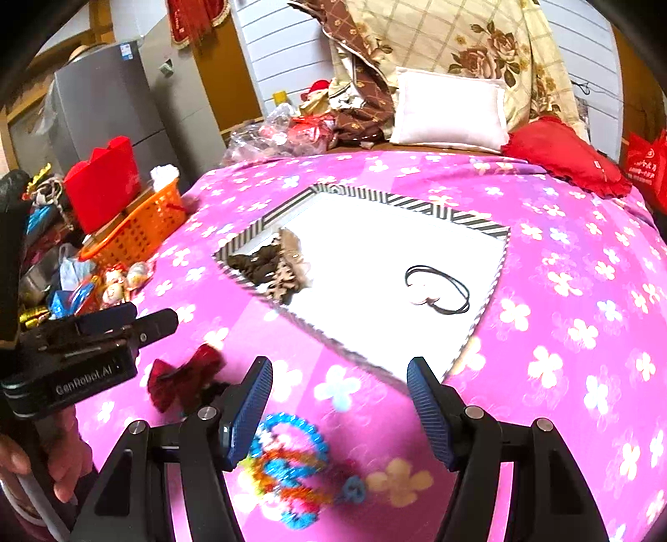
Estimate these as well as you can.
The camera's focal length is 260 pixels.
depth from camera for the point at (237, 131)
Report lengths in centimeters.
74
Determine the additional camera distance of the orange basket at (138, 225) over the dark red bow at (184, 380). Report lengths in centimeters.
22
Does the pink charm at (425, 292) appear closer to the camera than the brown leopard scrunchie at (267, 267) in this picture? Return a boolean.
True
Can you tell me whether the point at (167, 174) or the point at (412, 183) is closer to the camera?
point at (412, 183)
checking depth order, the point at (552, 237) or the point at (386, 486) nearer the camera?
point at (386, 486)
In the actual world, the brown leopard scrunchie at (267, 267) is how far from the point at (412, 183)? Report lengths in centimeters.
29
